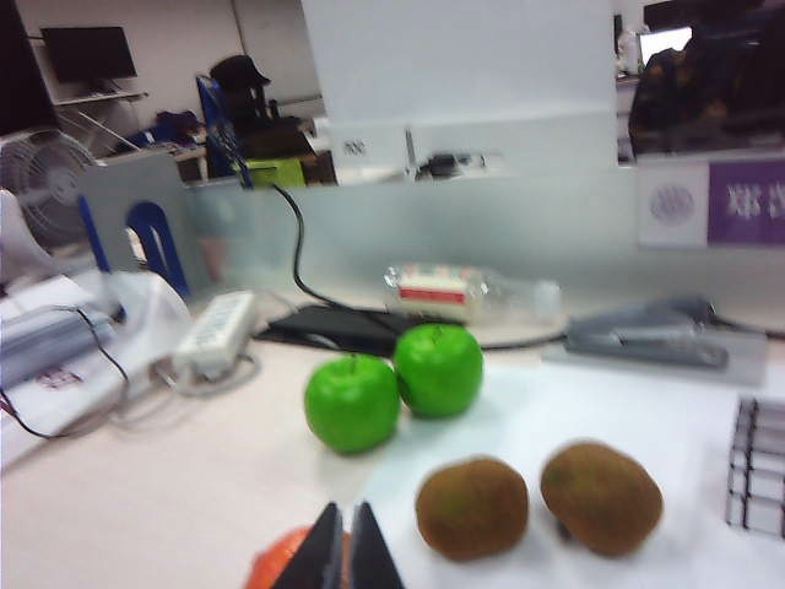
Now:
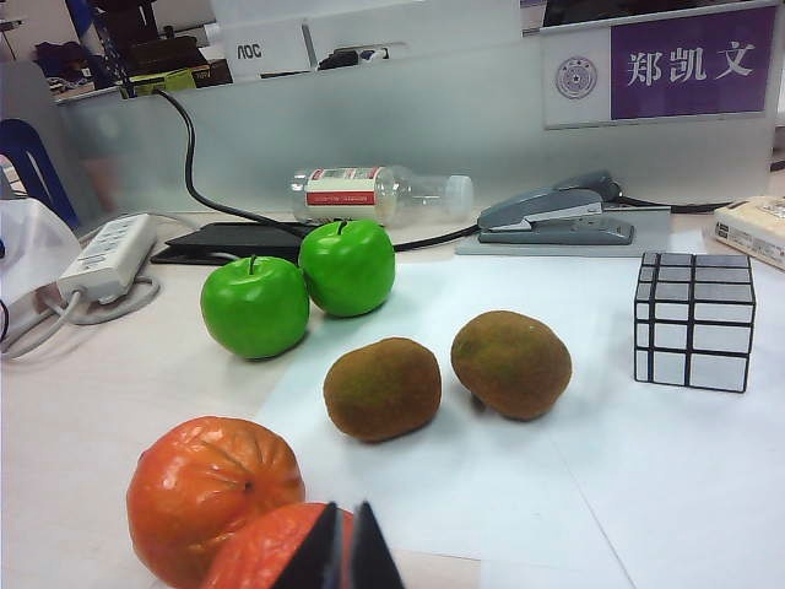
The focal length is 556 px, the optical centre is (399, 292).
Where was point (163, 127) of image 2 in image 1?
[274, 215]
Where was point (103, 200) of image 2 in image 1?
[212, 274]
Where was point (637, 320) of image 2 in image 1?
[731, 465]
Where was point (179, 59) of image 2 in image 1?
[290, 149]
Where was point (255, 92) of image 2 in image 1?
[361, 196]
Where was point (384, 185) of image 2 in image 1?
[474, 288]
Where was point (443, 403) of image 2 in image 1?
[529, 526]
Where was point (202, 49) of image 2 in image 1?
[311, 140]
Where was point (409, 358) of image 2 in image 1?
[499, 482]
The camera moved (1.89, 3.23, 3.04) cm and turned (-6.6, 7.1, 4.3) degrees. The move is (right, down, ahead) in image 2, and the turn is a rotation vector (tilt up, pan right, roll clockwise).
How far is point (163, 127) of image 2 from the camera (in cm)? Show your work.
Match in image 1: (274, 215)
Lens distortion: small
With the camera's turn undone = (274, 215) rotated by (6.6, -7.1, -4.3) degrees = (187, 157)
Disparity in y = 157 - 127 = 30 px
Pixels from centre = 157 - 292 = -135 px
Depth = (focal length * move down - pixels from centre * move ahead) / disparity = (556 * 3.23 - (-135) * 3.04) / 30 = (1795.88 - (-410.4)) / 30 = 2206.28 / 30 = 73.5 cm
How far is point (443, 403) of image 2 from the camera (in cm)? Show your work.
Match in image 1: (529, 526)
Lens distortion: small
With the camera's turn undone = (529, 526) rotated by (6.6, -7.1, -4.3) degrees = (468, 442)
Disparity in y = 442 - 403 = 39 px
Pixels from centre = 442 - 292 = 150 px
Depth = (focal length * move down - pixels from centre * move ahead) / disparity = (556 * 3.23 - 150 * 3.04) / 39 = (1795.88 - 456) / 39 = 1339.88 / 39 = 34.4 cm
